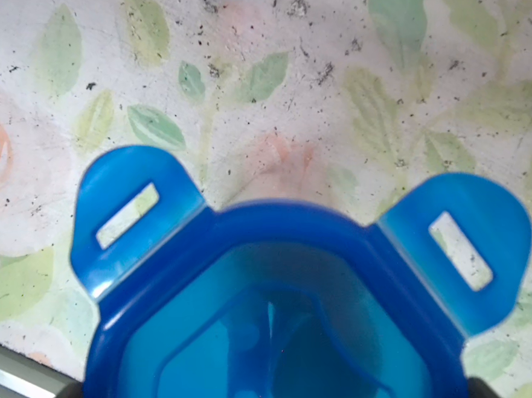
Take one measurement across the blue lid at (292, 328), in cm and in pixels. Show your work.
Physical span: about 8.8 cm
Opposite edges: (96, 328), (487, 328)
Apparent span = 487 - 96 = 391 px
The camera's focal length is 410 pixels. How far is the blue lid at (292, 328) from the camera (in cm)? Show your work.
Distance from the camera = focal length * physical span / apparent span = 410 * 8.8 / 391 = 9.2 cm
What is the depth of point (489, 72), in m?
0.226
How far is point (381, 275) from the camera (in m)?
0.088
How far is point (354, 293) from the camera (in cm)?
8.8
